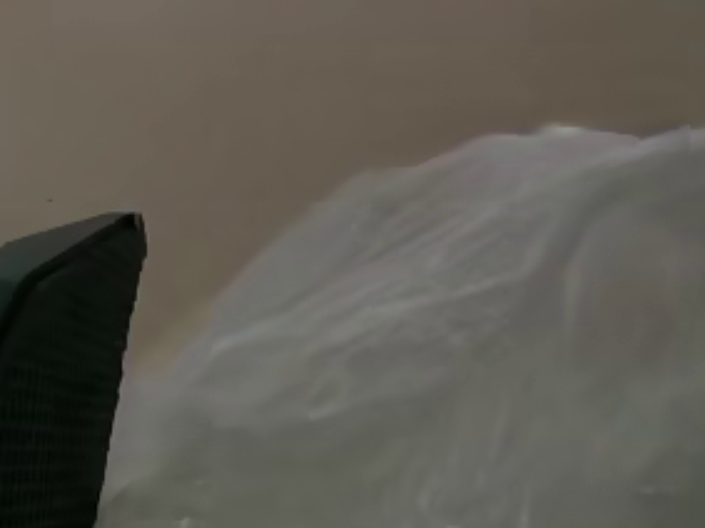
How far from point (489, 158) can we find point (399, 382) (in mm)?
45

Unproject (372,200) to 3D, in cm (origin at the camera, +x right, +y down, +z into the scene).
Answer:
(0.3, -1.0, 14.5)

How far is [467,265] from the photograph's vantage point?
0.393ft

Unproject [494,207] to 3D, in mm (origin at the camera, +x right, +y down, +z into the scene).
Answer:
(18, -7, 128)

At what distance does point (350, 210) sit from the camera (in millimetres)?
146

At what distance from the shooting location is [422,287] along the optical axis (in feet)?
0.39

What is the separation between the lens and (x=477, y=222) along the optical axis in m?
0.13

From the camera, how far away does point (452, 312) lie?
0.376ft

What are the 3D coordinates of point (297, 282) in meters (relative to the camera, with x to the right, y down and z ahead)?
(-0.007, 0.002, 0.135)

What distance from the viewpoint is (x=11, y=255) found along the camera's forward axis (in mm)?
84

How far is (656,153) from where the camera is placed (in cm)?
12.3

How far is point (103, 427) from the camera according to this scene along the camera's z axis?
0.302 feet

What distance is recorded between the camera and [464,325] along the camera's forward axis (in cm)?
11.3
